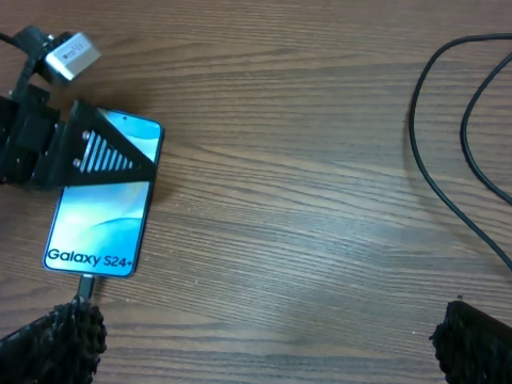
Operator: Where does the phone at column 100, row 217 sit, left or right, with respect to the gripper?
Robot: From what I can see, left.
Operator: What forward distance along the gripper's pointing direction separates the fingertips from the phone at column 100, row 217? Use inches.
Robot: Roughly 8.2 inches ahead of the tips.
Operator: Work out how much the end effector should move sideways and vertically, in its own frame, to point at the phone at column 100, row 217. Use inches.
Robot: It's 6.5 inches to the left and 3.3 inches down.
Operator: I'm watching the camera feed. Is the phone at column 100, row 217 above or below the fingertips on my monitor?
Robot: The phone at column 100, row 217 appears above the fingertips in the photo.
